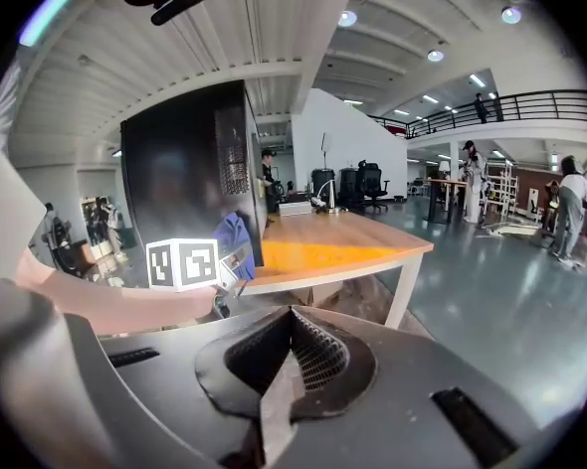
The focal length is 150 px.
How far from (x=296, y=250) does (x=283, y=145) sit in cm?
513.3

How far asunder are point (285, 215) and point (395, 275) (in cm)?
106.0

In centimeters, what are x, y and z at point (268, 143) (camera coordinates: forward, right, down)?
(444.4, -82.3, -298.9)

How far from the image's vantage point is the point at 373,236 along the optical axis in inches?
23.69

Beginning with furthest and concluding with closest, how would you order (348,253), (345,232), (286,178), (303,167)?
(286,178) > (303,167) > (345,232) > (348,253)

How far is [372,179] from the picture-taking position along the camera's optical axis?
3.639m

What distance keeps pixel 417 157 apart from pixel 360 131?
3.650 metres

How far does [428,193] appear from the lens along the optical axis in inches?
207.69

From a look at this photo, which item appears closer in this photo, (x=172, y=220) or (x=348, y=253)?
(x=172, y=220)

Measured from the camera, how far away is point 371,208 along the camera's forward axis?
13.283 ft

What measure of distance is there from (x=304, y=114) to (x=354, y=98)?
289.2 cm

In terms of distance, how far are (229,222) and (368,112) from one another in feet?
24.383

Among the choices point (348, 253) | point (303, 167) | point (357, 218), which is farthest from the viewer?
point (303, 167)

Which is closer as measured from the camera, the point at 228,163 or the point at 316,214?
the point at 228,163

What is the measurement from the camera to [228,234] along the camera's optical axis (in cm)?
29.9

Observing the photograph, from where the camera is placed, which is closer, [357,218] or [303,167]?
[357,218]

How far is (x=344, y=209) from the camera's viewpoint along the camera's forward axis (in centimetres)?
121.5

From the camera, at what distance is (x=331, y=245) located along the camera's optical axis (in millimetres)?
564

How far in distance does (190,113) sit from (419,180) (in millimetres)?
7692

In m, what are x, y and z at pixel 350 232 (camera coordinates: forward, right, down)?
(0.700, 0.275, -0.011)

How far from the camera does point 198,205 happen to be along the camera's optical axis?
321 millimetres

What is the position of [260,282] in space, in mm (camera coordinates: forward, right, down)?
(389, -89, 130)

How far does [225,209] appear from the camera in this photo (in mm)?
334
